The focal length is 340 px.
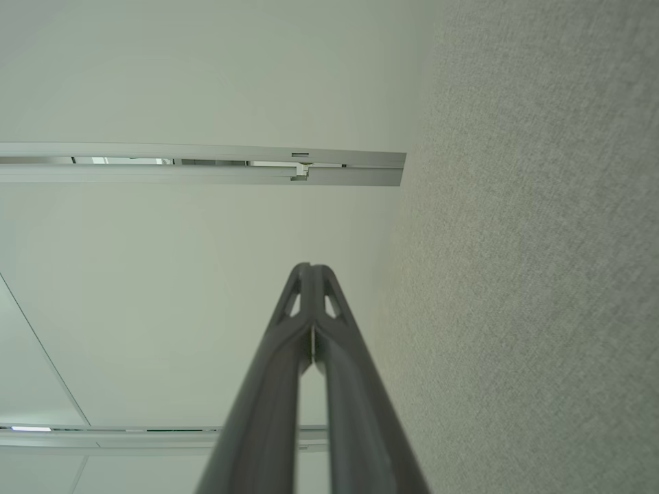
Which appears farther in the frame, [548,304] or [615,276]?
[548,304]

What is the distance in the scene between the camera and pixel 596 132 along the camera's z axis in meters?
0.154

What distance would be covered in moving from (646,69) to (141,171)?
0.600 meters

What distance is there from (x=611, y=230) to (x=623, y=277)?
20 millimetres

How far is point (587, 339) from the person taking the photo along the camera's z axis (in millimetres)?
162

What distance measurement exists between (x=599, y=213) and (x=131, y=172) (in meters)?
0.600

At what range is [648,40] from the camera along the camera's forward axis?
0.429 ft

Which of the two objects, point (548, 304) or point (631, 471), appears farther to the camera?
point (548, 304)

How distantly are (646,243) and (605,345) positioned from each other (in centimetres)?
4.7

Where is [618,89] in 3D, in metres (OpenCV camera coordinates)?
(0.118, -0.065, 0.143)

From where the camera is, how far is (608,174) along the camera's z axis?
0.150 metres

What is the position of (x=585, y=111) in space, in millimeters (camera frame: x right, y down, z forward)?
(115, -61, 159)

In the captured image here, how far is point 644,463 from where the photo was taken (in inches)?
5.35

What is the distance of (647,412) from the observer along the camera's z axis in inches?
5.31

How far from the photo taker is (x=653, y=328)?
134mm

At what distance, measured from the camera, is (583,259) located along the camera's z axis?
0.537 ft

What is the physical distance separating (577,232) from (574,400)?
0.080m

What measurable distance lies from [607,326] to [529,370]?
2.17 inches

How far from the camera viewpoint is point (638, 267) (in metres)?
0.139

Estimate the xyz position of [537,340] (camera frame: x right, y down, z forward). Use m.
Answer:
(0.112, 0.050, 0.191)
